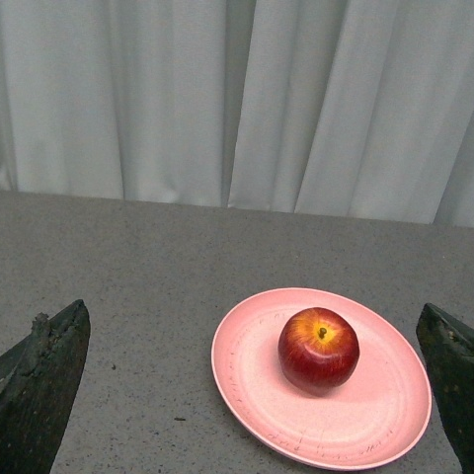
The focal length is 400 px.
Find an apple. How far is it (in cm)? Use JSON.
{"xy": [318, 343], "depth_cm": 37.8}
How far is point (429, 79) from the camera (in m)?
0.608
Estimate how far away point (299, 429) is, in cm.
37.4
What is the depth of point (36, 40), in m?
0.615
